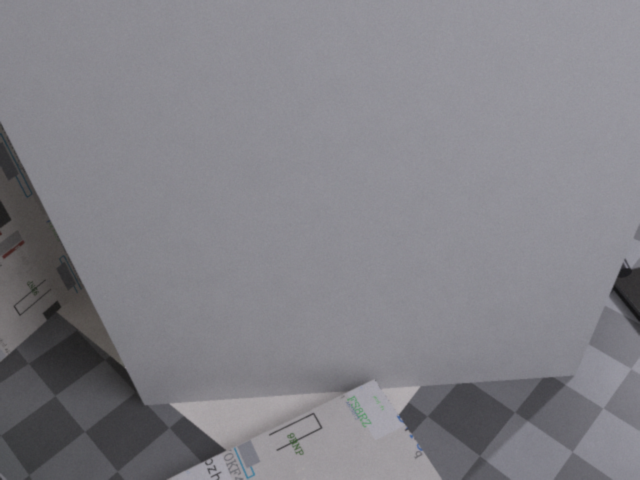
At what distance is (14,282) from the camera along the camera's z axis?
0.47 metres

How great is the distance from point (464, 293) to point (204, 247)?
0.528 ft

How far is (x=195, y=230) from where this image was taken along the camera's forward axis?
33.0 cm

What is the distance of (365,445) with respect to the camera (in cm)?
39.7

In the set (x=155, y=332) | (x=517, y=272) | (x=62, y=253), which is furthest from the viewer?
(x=62, y=253)

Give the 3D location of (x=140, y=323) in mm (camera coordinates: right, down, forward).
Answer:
(-113, 53, 384)

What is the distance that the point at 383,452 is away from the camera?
39.3 cm

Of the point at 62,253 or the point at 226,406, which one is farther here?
the point at 62,253

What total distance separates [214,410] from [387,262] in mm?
186

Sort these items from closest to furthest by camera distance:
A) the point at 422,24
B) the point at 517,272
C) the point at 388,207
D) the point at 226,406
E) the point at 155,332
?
the point at 422,24
the point at 388,207
the point at 517,272
the point at 155,332
the point at 226,406

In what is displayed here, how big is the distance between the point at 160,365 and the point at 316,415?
0.11 meters

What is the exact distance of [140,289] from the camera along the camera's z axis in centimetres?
36.2

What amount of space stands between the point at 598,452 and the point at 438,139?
0.26 m

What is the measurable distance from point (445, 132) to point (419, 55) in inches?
1.72

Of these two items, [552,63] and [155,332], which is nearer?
[552,63]

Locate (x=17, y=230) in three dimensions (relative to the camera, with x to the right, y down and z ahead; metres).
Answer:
(-0.228, -0.007, 0.460)

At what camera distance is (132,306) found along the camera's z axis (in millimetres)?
372

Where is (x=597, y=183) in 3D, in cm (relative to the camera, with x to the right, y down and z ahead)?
(14.5, -3.0, 31.8)

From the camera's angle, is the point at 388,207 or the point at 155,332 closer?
the point at 388,207

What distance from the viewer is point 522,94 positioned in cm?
27.9

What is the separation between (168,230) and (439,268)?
15.7cm

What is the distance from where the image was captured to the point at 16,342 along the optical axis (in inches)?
19.49

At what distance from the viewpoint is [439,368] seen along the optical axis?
0.43m
